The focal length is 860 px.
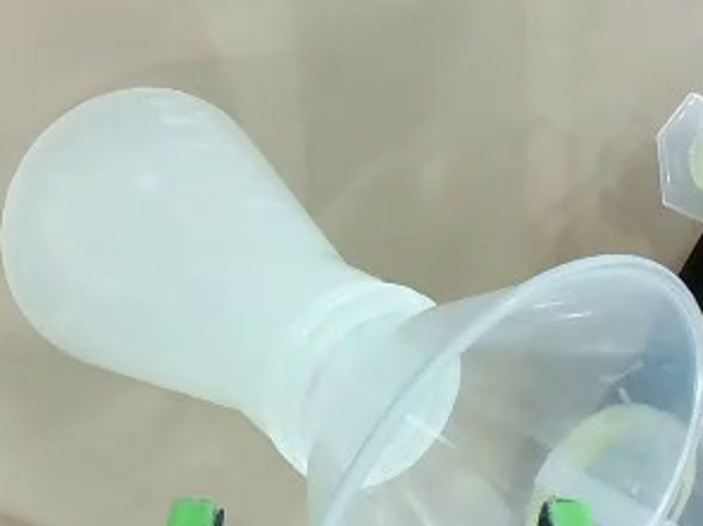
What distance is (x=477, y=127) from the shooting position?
0.400 m

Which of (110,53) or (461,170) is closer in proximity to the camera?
(110,53)

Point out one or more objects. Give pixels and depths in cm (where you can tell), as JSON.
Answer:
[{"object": "clear funnel", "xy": [499, 434]}, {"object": "frosted conical flask", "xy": [141, 253], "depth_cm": 23.7}]

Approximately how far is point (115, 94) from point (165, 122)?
1.00 inches

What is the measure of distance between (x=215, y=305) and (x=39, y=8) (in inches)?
5.70

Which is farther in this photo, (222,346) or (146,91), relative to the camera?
(146,91)

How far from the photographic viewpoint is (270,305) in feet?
0.635

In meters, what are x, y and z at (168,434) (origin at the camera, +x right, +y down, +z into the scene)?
(-0.078, 0.072, 0.354)

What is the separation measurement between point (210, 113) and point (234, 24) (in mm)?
37

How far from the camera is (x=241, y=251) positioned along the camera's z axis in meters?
0.213

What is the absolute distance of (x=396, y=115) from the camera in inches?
14.70

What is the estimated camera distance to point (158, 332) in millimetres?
227

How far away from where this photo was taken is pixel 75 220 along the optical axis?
26.6 cm

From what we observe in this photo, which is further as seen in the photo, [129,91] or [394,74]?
[394,74]

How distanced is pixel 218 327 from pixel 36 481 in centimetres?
17.1

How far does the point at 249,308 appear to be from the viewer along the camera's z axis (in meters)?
0.197

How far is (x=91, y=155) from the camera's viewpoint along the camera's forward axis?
0.283 meters

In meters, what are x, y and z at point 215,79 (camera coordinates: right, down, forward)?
(-0.052, -0.071, 0.323)
